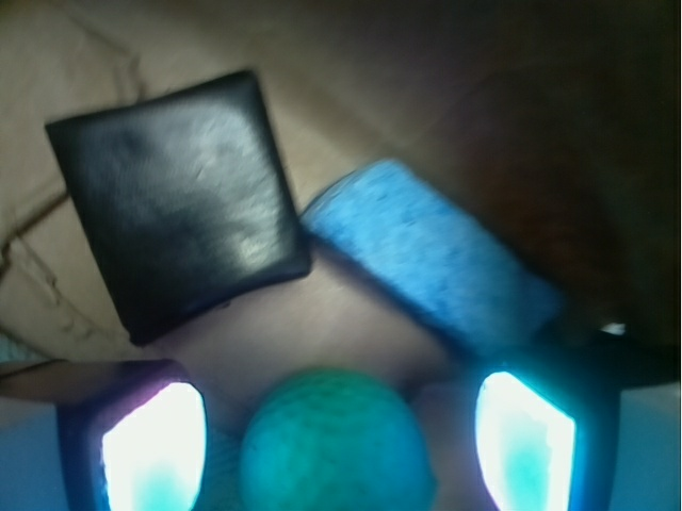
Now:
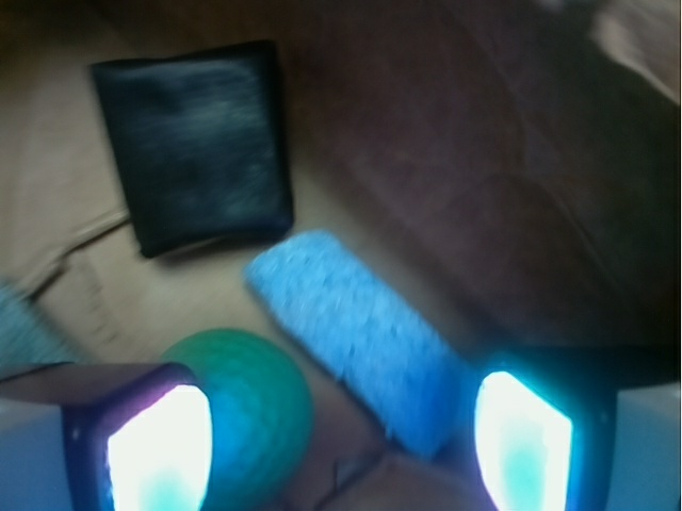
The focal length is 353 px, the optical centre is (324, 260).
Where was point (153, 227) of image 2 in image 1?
moved
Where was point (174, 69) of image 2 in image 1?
moved
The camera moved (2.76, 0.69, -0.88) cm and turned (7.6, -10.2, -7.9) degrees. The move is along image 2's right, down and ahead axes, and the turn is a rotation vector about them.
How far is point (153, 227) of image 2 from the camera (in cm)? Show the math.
In image 1: it moved, so can't triangulate
Depth ≈ 8.8 cm
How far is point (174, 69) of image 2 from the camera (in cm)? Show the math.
In image 1: it moved, so can't triangulate
Depth ≈ 7.9 cm
